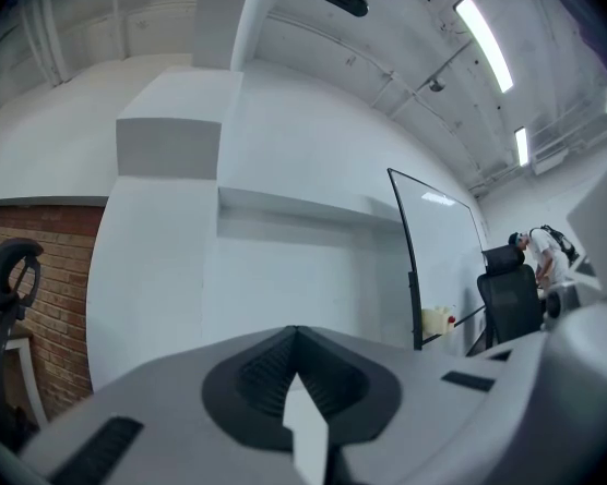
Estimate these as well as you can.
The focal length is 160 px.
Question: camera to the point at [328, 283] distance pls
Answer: 80.5 cm

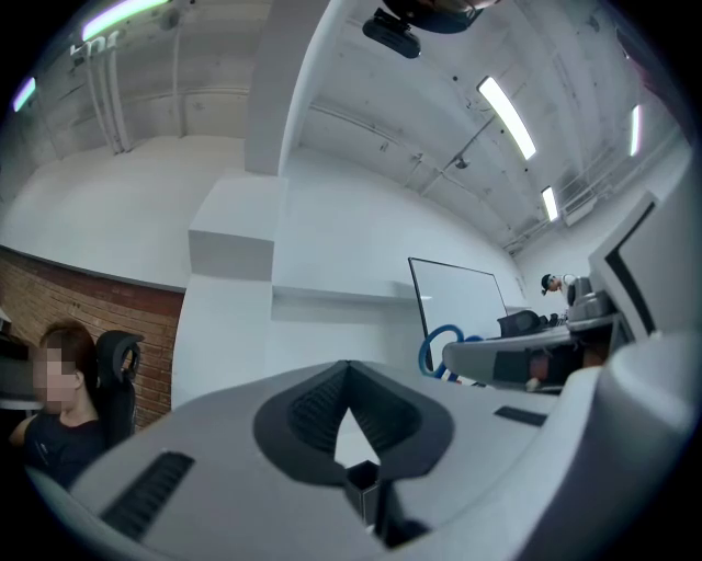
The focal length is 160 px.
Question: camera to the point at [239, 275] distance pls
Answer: 69.7 cm

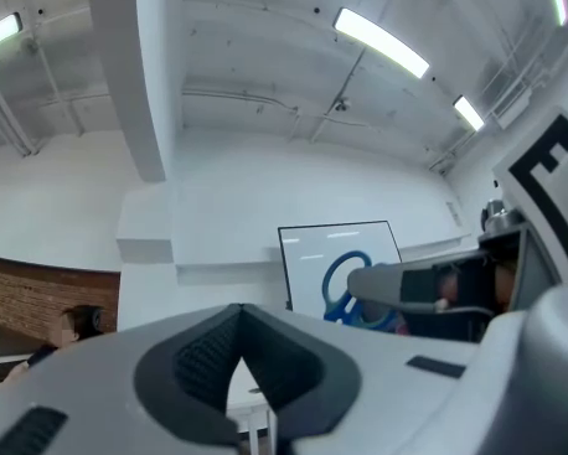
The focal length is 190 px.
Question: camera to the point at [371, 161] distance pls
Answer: 291.6 cm

